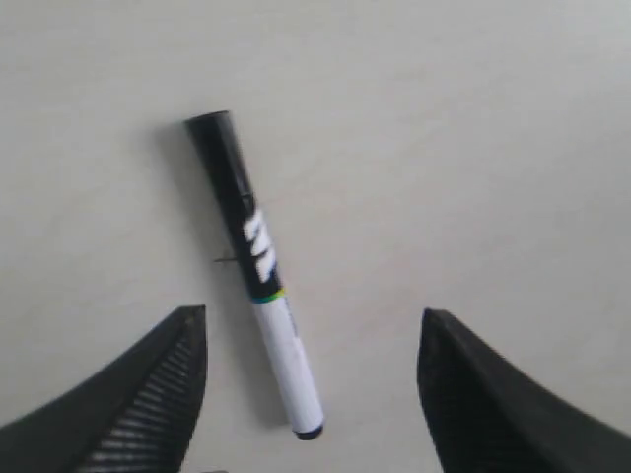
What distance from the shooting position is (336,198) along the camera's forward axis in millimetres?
199

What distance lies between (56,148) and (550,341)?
229mm

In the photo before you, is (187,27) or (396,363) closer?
(187,27)

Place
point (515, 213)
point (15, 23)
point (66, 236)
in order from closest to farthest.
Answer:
point (15, 23)
point (66, 236)
point (515, 213)

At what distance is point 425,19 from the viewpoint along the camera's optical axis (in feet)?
0.610

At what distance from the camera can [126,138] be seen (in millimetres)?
180

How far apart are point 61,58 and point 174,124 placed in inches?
1.67

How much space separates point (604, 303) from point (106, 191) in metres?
0.227

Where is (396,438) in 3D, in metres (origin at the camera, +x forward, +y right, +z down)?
(0.234, 0.040, 0.107)

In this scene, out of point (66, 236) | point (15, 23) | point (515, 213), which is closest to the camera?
point (15, 23)

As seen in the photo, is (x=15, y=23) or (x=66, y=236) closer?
(x=15, y=23)

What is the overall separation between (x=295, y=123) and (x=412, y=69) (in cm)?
5.0

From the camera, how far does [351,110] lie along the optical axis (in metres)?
0.190

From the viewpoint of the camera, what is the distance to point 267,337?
19.9cm

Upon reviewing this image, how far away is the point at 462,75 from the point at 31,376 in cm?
21.2

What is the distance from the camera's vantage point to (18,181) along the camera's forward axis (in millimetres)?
178

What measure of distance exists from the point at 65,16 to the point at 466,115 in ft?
0.500

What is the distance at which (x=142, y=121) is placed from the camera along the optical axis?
7.06 inches

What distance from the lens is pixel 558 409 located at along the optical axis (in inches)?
3.01

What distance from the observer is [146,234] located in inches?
7.50

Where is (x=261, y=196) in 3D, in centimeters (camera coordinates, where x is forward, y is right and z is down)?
(19.4, -2.1, -0.7)

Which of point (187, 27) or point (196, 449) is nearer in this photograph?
point (187, 27)

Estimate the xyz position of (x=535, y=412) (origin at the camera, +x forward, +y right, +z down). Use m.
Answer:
(0.075, 0.034, 0.030)
